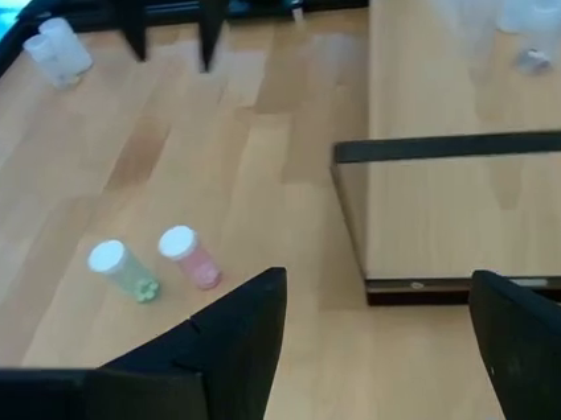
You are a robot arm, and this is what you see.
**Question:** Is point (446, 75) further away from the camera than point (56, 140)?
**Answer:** No

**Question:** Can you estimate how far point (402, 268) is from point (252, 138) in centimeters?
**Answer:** It's about 24.6 cm.

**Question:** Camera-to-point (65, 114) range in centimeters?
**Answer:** About 57.3 cm from the camera.

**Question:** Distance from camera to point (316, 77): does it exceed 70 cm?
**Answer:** No

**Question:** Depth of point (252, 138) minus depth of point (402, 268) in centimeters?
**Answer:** By about 18.4 cm.

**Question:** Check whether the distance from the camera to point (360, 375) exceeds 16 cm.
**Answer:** Yes

